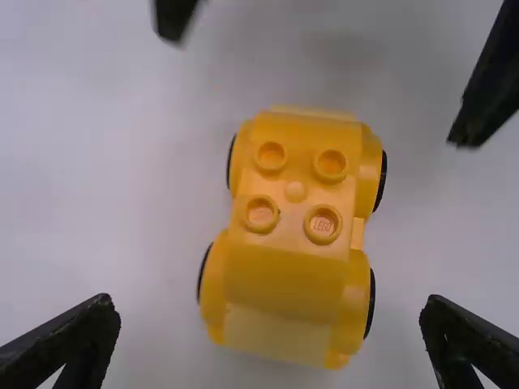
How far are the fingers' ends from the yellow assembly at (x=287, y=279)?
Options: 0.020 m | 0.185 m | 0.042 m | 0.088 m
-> 0.020 m
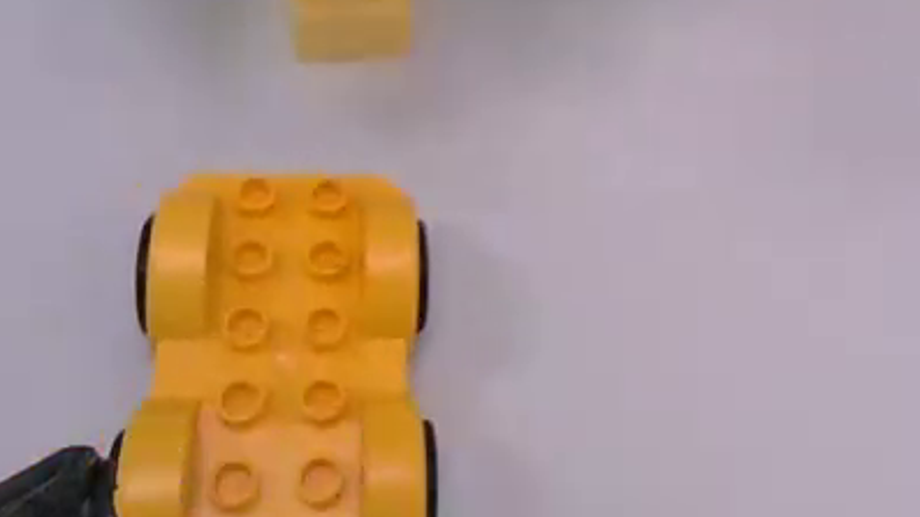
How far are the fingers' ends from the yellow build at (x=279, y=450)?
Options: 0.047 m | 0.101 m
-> 0.101 m
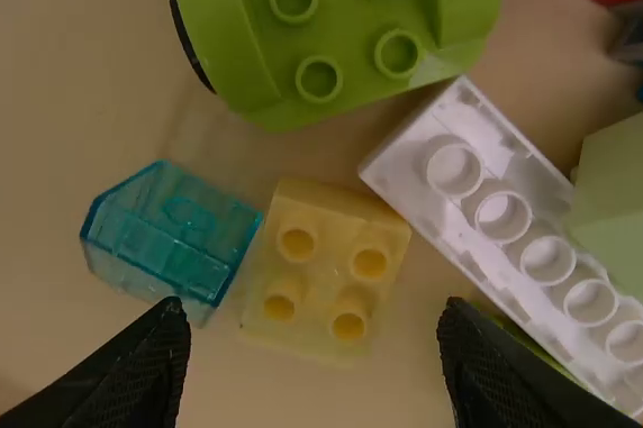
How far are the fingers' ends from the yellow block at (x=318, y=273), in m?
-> 0.012 m
